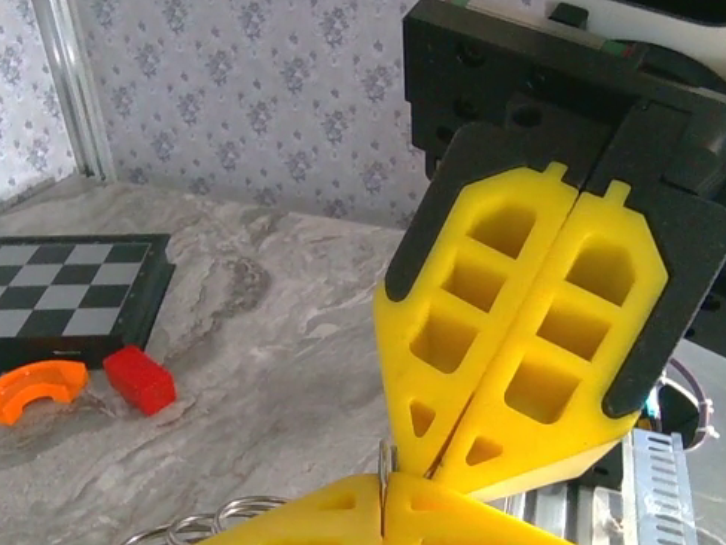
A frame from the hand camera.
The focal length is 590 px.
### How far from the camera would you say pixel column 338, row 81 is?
Pixel column 338, row 81 sits about 777 mm away.

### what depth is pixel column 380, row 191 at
I'd estimate 837 mm.

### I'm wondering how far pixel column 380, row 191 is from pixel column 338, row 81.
It comes to 160 mm.

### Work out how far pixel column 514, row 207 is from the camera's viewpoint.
Roughly 109 mm from the viewpoint.

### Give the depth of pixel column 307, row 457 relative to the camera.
The depth is 451 mm.

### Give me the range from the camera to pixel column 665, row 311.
Roughly 98 mm.

